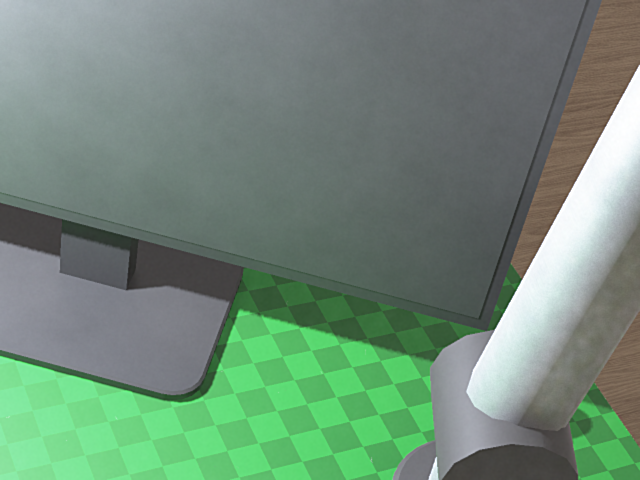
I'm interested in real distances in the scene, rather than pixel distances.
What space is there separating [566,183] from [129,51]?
1.477m

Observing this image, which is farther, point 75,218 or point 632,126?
point 75,218

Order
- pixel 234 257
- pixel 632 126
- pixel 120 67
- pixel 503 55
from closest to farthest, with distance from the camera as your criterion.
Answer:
pixel 632 126 → pixel 503 55 → pixel 120 67 → pixel 234 257

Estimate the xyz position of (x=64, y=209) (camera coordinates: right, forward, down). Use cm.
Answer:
(-19.2, 106.3, -2.3)

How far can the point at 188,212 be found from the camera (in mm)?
1038

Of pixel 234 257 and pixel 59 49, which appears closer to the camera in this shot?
pixel 59 49

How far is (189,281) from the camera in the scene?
1.138 metres

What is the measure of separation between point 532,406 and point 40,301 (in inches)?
16.45

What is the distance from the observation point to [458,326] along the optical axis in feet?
3.817

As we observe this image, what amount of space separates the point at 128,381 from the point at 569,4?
431mm

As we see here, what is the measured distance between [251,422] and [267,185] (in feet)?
0.599

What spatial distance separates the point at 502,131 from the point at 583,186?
0.493 feet

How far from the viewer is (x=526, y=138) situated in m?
0.932

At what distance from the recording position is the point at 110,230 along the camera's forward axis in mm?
1067

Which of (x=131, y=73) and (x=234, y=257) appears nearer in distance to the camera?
(x=131, y=73)

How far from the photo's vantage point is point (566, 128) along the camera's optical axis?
2.441m

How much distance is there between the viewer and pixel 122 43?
0.950m

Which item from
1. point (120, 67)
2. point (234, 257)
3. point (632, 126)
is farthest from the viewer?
point (234, 257)

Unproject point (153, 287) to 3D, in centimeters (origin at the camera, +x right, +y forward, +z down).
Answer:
(-13.3, 112.7, 3.8)

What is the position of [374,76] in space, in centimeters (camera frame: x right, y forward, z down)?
(3.6, 92.5, -10.7)

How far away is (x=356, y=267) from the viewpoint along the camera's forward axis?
1039 millimetres

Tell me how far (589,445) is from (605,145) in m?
0.387

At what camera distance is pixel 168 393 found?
1.052m
